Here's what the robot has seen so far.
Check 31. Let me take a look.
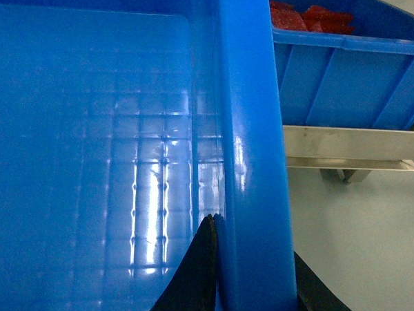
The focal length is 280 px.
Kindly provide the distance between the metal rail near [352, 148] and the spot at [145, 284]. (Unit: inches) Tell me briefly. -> My estimate is 19.3 inches.
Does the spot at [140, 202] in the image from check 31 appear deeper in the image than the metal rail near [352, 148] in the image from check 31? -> Nope.
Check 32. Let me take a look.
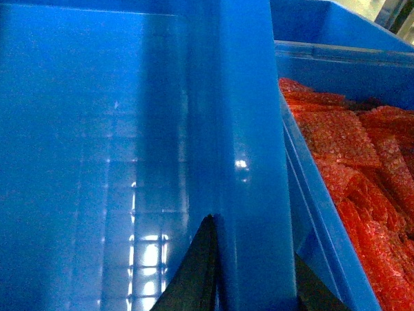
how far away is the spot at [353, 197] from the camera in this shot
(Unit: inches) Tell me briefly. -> Roughly 13.8 inches from the viewpoint.
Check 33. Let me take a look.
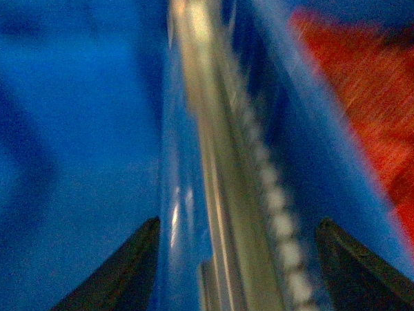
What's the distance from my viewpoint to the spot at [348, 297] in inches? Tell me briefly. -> The depth is 3.1 inches.
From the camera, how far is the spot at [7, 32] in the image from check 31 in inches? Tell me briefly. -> Around 10.3 inches.
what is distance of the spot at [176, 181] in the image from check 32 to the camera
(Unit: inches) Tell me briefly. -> About 9.0 inches from the camera.
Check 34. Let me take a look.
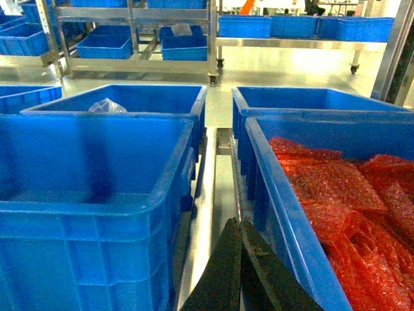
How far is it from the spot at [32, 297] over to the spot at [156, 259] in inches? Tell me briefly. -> Roughly 4.6 inches.
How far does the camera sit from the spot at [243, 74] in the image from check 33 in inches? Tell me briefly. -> Around 18.5 inches.
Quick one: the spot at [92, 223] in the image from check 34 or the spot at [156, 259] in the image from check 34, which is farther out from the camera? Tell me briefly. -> The farther one is the spot at [156, 259] in the image from check 34.
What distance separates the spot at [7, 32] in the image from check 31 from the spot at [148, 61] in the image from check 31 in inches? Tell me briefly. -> approx 5.2 inches
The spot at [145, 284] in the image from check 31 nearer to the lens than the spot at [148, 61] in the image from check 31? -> Yep.
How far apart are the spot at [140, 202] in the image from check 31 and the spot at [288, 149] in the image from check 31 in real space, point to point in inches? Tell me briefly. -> 15.0 inches
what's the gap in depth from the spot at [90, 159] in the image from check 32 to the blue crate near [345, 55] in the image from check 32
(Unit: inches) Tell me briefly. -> Estimated 11.2 inches.
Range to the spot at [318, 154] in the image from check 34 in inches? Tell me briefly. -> That's 19.5 inches.
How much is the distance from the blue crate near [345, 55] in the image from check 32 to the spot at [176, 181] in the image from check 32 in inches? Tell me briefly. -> It's about 17.7 inches.
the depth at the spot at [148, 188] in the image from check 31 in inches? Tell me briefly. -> That's 8.8 inches.
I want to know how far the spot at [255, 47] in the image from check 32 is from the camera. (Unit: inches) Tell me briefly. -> It's about 3.1 inches away.
